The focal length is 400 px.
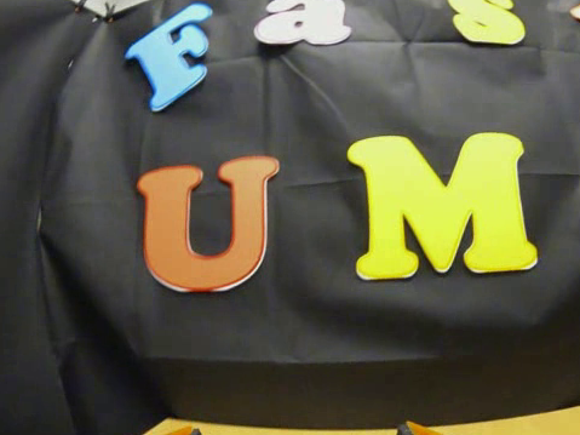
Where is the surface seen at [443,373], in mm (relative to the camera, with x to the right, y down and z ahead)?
(290, 324, 627)

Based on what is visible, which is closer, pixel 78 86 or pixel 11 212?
pixel 11 212

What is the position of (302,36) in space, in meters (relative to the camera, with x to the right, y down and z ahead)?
(0.026, -0.525, 0.889)

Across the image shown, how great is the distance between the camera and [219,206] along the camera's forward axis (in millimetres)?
804

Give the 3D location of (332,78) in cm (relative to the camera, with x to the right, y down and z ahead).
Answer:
(9.1, -36.0, 82.1)

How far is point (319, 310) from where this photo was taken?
686 millimetres

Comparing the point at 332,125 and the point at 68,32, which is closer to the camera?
the point at 332,125

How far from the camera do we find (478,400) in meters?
0.619

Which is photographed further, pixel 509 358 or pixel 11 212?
pixel 11 212

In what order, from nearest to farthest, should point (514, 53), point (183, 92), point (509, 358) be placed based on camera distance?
point (509, 358) < point (514, 53) < point (183, 92)

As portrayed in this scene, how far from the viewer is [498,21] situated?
2.549 feet

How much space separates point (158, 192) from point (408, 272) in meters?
0.582

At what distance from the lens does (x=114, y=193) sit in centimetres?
88.7

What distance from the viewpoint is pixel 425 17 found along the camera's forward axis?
0.821m

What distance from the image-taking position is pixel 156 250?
2.654 feet

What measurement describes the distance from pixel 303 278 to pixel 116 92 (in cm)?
82.7

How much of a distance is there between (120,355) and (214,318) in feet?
0.928

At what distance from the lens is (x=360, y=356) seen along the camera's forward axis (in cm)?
65.1

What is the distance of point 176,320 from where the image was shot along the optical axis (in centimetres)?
74.9

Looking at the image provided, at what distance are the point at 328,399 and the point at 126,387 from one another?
490mm

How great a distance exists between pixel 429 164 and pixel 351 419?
592mm

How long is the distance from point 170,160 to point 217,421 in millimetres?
681

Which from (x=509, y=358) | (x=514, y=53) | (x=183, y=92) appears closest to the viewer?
(x=509, y=358)
